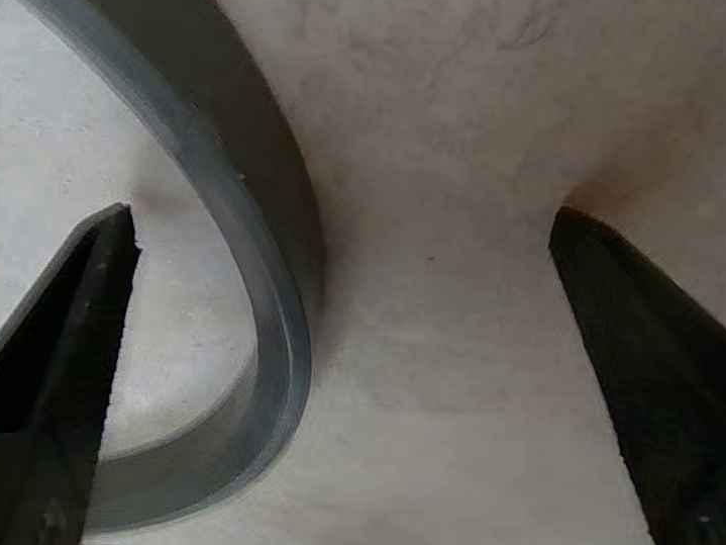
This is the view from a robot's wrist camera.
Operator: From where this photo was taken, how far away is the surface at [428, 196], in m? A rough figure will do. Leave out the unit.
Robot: 0.14
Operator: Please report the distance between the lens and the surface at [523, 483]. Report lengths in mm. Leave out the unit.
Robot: 218
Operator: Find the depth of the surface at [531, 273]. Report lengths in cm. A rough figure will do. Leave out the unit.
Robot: 15
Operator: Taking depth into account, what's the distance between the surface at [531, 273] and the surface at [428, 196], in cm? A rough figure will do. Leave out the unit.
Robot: 3
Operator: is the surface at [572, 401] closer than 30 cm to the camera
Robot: Yes.
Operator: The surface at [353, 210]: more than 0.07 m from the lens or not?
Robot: Yes.
